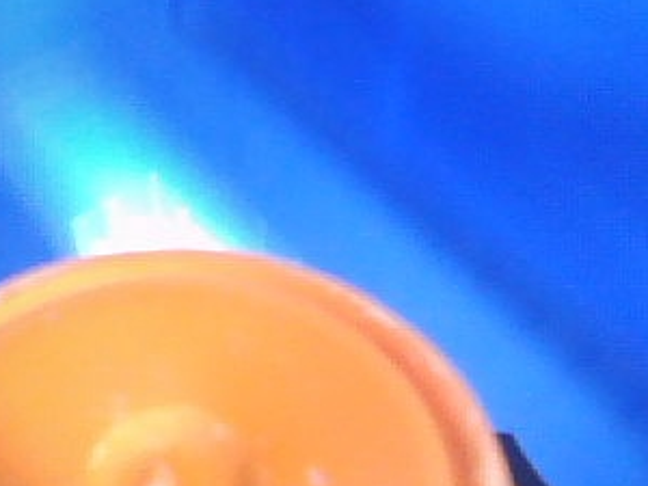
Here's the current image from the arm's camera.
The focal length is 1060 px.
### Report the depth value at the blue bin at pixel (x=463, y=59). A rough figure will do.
Close to 0.35 m.

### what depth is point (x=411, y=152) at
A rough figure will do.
Estimated at 0.40 m.

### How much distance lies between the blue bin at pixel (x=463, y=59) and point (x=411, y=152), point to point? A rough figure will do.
Estimated: 0.05 m.

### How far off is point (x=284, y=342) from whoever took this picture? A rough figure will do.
0.09 m.

